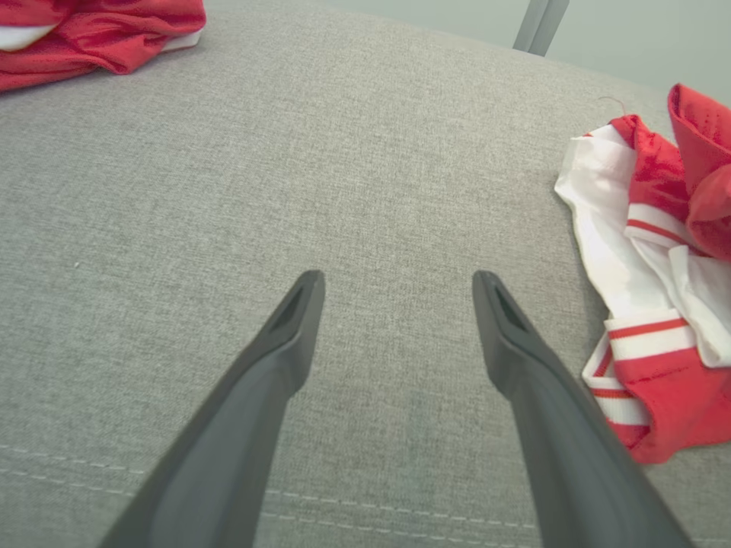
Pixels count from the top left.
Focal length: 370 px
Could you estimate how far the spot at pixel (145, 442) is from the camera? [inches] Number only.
5.0

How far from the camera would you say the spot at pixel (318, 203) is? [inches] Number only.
7.1

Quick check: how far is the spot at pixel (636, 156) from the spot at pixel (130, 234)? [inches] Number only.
9.6

